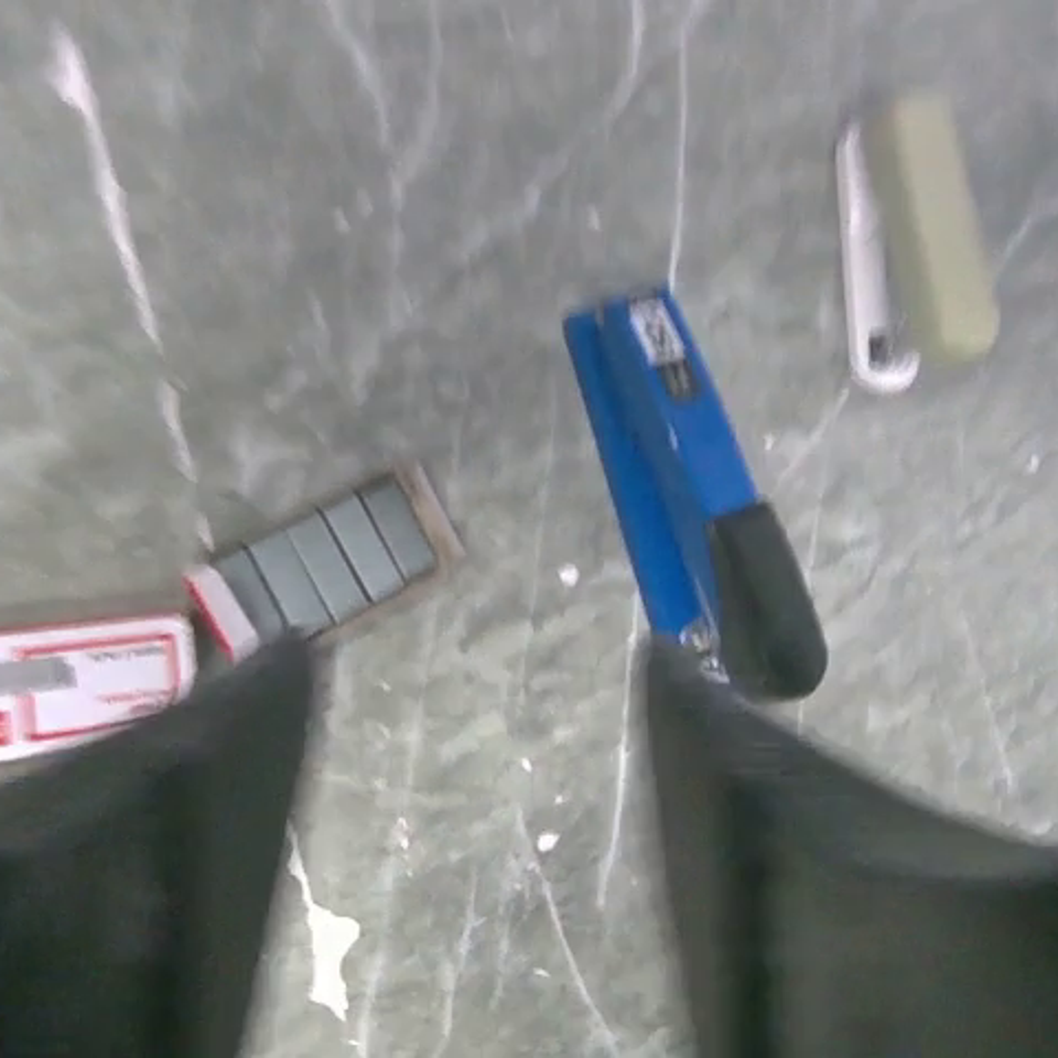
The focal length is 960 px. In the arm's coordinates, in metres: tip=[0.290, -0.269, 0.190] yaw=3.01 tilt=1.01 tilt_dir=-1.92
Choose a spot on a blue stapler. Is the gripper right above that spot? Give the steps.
Blue stapler: at (699, 527)
Going straight down, the gripper lands at: (322, 629)
Gap right in the image ~ 0.113 m
Gap up in the image ~ 0.034 m
Image right, in the arm's axes = (cos(yaw), sin(yaw)) = (cos(3.01), sin(3.01)) = (-0.991, 0.131)
Image up, in the arm's axes = (-sin(yaw), cos(yaw)) = (-0.131, -0.991)
Move = gap right * image right + gap up * image up = 0.113 * (-0.991, 0.131) + 0.034 * (-0.131, -0.991) = (-0.116, -0.019) m
Target = tip + move = (0.290, -0.269) + (-0.116, -0.019) = (0.174, -0.288) m
Distance to move = sqrt((-0.116)**2 + (-0.019)**2) = 0.118 m
Lined up (within 0.02 m)? 0.118 >= 0.02, so no
